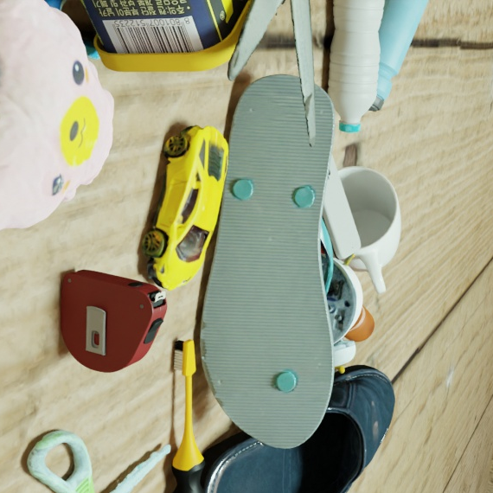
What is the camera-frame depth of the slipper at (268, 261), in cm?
58.6
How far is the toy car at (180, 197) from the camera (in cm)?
50.3
